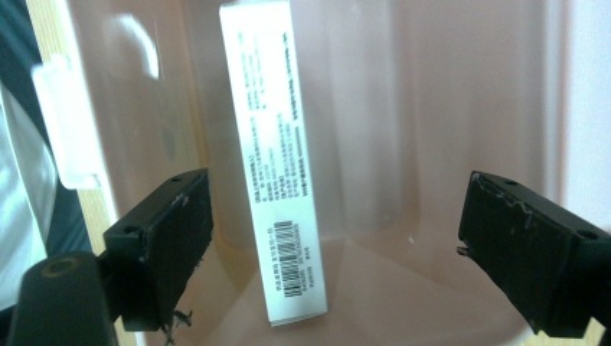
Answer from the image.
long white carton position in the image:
(271, 166)
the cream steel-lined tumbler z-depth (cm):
not in frame
